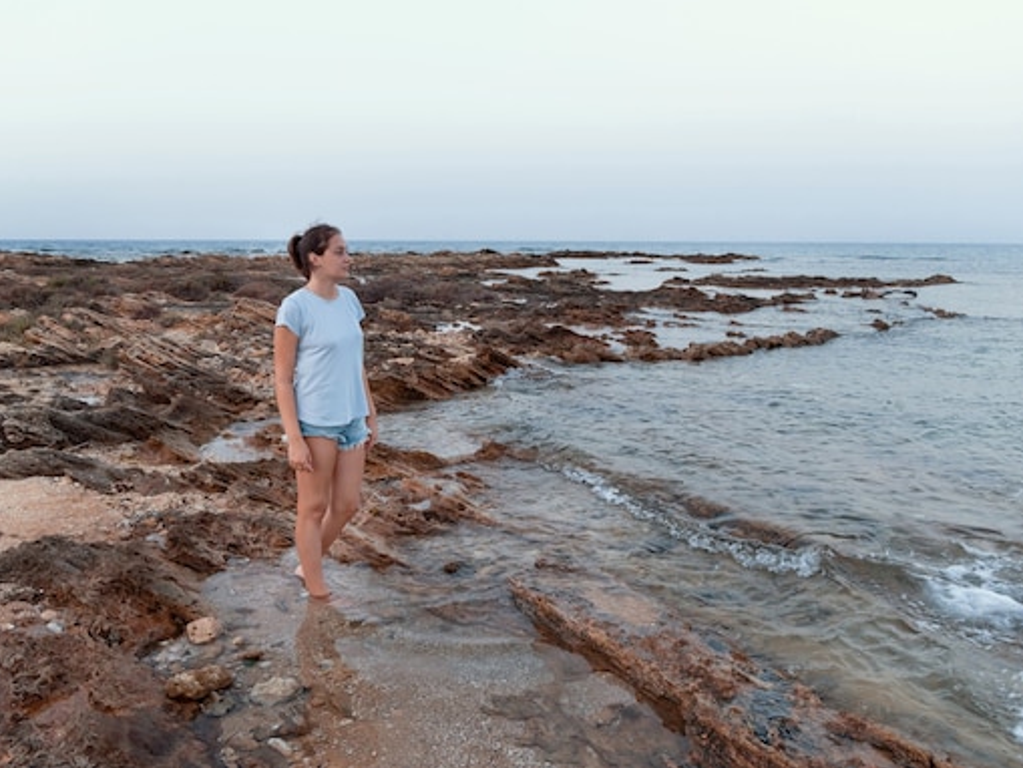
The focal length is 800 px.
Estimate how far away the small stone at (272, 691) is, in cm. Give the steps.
Edge pixels: (251, 700), (299, 682)
Physical size ≈ 24.9 cm
Size in the image = √((299 - 251)² + (700 - 682)²) = 51 px
Distance = focal length × physical size / size in the image = 800 × 24.9 / 51 = 390.6 cm
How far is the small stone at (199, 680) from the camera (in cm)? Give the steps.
Edge pixels: (165, 691), (233, 676)
Physical size ≈ 33.9 cm
Size in the image = √((233 - 165)² + (691 - 676)²) = 70 px
Distance = focal length × physical size / size in the image = 800 × 33.9 / 70 = 387.4 cm
